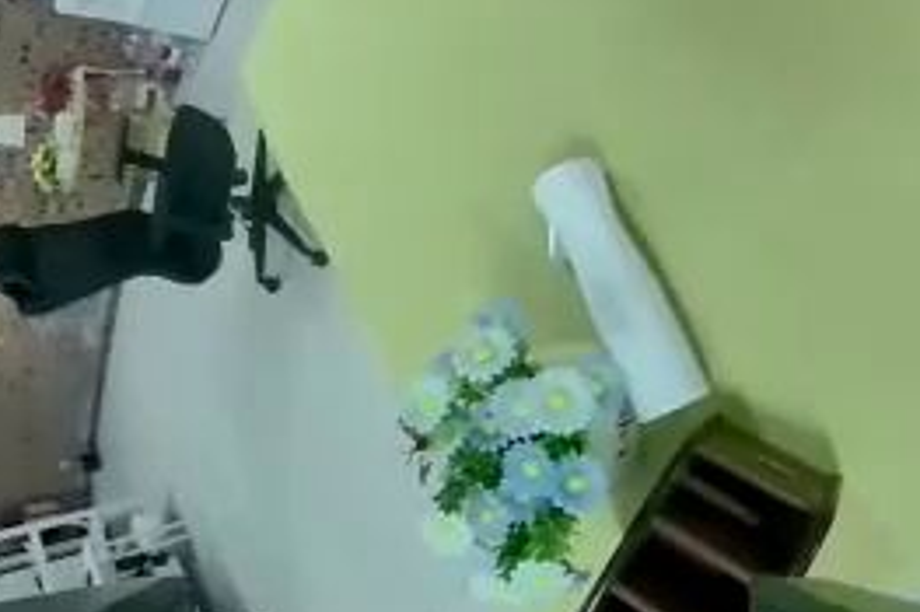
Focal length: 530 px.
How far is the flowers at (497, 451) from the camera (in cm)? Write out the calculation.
Physical size ≈ 12.8 cm
Edge pixels: (400, 422), (608, 485)
Apparent size = √((608 - 400)² + (485 - 422)²) = 217 px
Distance from the camera = focal length · physical size / apparent size = 530 · 12.8 / 217 = 31.3 cm
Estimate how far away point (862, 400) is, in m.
0.301
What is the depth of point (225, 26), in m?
2.268
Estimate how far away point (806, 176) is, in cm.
30.8
